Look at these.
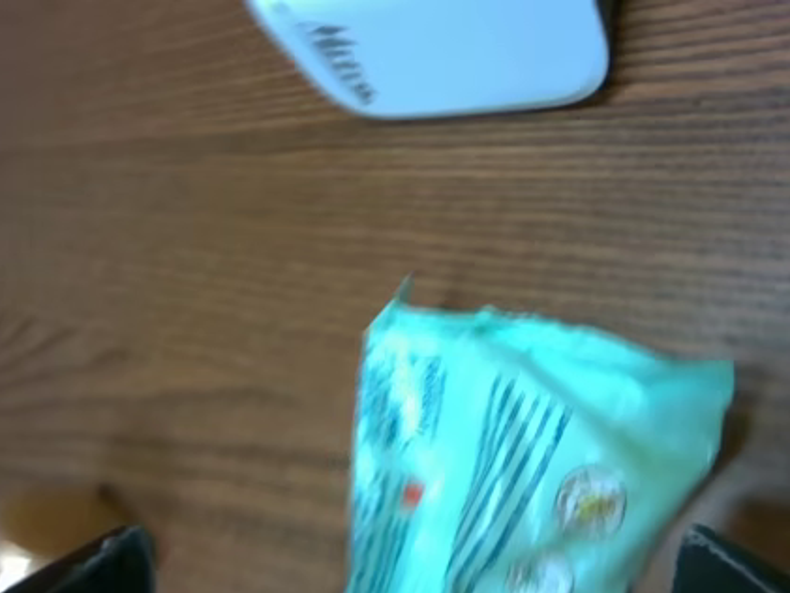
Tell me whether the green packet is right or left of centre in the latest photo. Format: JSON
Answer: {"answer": "right"}
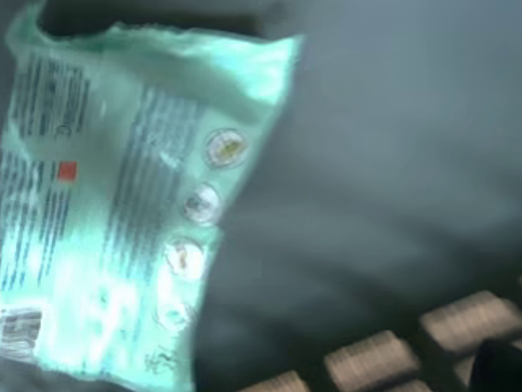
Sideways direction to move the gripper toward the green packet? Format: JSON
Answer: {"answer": "left"}
